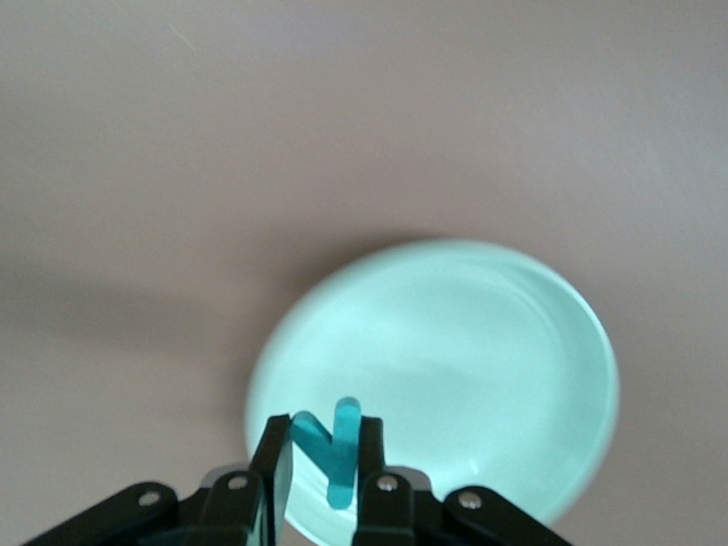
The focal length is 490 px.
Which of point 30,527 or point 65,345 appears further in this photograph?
point 30,527

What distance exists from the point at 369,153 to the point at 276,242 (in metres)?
0.064

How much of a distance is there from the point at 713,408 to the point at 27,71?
0.424m

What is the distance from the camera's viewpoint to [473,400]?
283mm

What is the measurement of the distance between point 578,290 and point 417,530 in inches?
8.15

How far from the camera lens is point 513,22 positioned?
9.04 inches

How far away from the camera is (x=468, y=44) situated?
0.230m

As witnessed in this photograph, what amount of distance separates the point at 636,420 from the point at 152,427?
292 mm

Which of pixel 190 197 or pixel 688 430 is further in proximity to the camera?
pixel 688 430

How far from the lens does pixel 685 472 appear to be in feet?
1.071

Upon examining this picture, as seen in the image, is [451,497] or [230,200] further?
[230,200]

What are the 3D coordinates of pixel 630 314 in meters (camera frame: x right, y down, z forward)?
(0.155, 0.024, 0.285)

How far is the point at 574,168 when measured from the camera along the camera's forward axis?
255mm

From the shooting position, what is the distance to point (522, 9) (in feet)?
0.750

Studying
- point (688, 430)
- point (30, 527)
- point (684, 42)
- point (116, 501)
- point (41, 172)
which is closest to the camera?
point (116, 501)

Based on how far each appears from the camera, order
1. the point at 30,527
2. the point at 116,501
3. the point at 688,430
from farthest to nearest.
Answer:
the point at 688,430
the point at 30,527
the point at 116,501

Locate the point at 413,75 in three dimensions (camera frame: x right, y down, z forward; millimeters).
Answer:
(24, -94, 231)

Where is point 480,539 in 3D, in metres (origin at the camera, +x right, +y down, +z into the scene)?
(0.024, 0.054, 0.099)

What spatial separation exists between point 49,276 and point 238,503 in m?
0.185

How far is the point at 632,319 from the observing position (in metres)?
0.286

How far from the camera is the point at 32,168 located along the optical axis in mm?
221

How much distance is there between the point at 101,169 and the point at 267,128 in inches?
3.13

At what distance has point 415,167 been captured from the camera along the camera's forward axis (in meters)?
0.244
